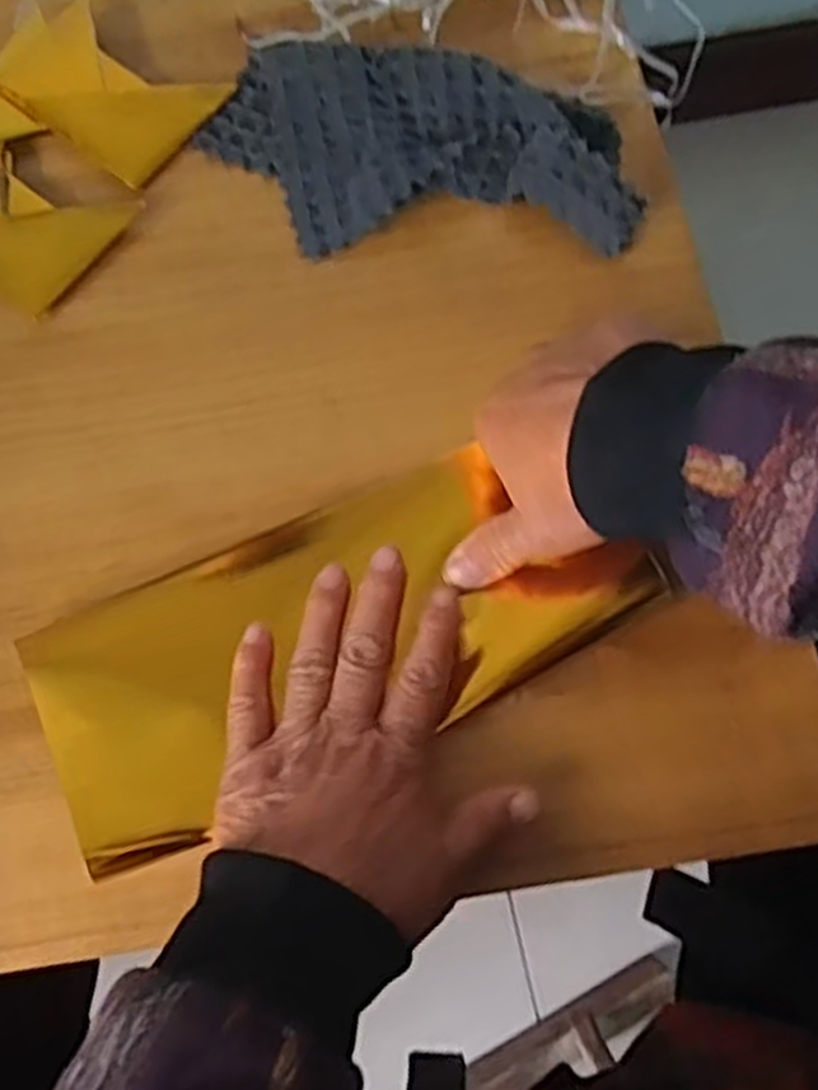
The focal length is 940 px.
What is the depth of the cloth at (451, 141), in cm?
45.2
